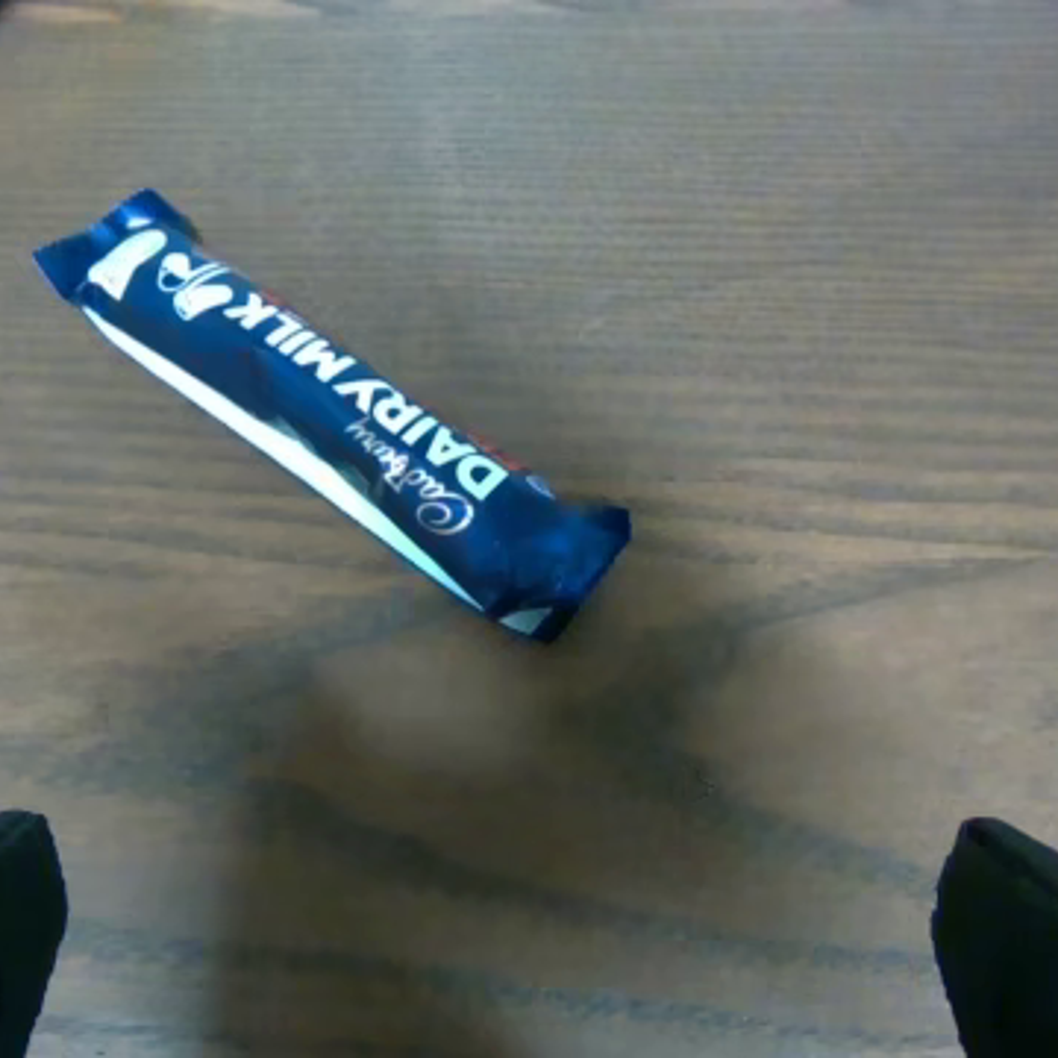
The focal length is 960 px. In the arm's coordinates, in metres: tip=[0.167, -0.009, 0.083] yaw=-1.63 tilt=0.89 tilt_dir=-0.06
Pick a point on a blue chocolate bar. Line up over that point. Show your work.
Blue chocolate bar: pixel (521, 548)
Spot straight below the gripper: (483, 918)
Error right in the picture ≈ 0.007 m
Error up in the picture ≈ 0.068 m
Picture right, in the arm's axes = (cos(yaw), sin(yaw)) = (cos(-1.63), sin(-1.63)) = (-0.059, -0.998)
Picture up, in the arm's axes = (-sin(yaw), cos(yaw)) = (0.998, -0.059)
Move = error right × picture right + error up × picture up = 0.007 × (-0.059, -0.998) + 0.068 × (0.998, -0.059) = (0.067, -0.011) m
New position = tip + move = (0.167, -0.009) + (0.067, -0.011) = (0.234, -0.020) m
Distance to move = √(0.067² + (-0.011)²) = 0.068 m
Lined up already (within 0.02 m)? 0.068 ≥ 0.02, so no
